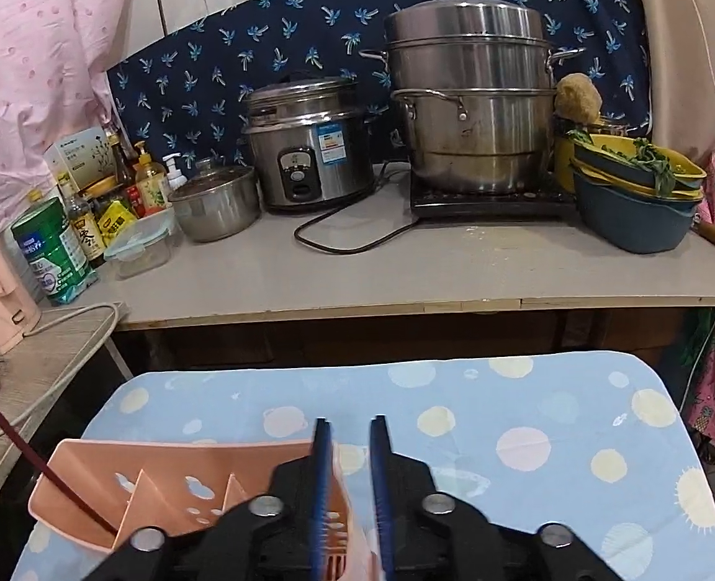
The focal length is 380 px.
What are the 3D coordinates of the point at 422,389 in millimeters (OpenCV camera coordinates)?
(65, 96, 366)

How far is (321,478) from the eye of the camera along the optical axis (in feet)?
0.28

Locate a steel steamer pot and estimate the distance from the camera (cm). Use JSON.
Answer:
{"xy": [472, 106], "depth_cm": 49.8}

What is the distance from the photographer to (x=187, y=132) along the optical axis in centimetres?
97.6

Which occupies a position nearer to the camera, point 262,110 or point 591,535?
point 591,535

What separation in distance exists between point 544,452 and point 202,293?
492 millimetres

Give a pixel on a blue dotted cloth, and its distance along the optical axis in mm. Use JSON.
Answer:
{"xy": [534, 435], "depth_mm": 293}

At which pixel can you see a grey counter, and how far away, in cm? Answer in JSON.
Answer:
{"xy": [440, 274], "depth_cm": 48.5}

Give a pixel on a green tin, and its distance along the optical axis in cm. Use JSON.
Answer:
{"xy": [53, 258], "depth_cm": 58.8}

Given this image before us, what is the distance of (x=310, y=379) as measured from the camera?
0.41m

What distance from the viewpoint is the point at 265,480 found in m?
0.18

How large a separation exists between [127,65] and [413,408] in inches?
45.80

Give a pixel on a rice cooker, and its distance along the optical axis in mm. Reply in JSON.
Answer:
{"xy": [307, 153], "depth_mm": 666}

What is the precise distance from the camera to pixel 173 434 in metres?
0.36

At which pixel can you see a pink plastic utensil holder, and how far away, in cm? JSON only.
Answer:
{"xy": [198, 497], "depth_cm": 19.5}

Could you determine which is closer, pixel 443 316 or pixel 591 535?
pixel 591 535

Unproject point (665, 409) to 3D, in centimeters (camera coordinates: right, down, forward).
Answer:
(30.5, 10.5, 27.5)

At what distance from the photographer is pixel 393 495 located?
0.08m

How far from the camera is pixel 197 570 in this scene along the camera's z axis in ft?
0.18

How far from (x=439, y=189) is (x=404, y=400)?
15.70 inches

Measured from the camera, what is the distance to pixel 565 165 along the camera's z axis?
0.62 m

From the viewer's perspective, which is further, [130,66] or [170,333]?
[130,66]

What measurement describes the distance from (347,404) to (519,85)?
501 mm
